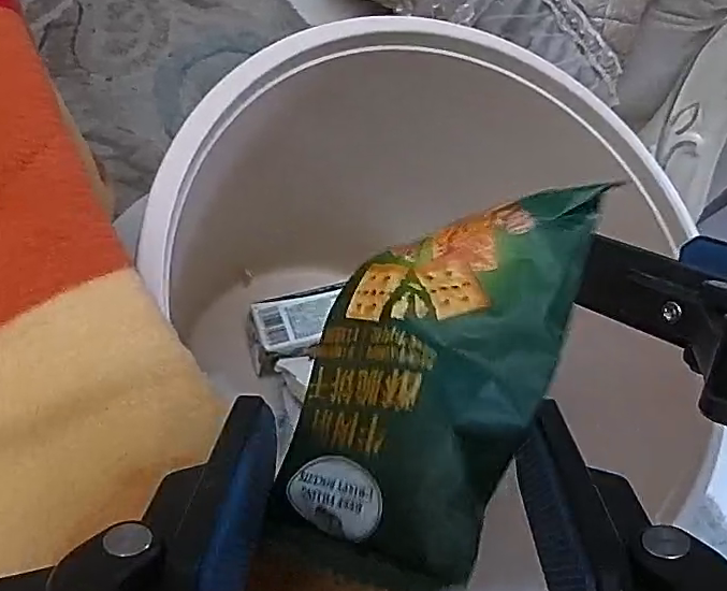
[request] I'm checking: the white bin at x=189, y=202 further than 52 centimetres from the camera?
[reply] no
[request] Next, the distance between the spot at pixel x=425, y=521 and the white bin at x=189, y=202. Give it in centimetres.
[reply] The 3D distance between the spot at pixel x=425, y=521 and the white bin at x=189, y=202 comes to 16.5 centimetres.
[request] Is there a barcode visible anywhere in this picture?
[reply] Yes, there is.
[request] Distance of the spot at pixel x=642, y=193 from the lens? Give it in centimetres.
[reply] The spot at pixel x=642, y=193 appears at a camera distance of 31.4 centimetres.
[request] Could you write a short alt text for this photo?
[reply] A black gripper holds a shiny packet with pictures of crackers on it over a round, pale bin.
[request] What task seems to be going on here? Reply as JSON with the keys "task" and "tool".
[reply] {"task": "dropping a snack packet into a bin", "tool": "gripper"}
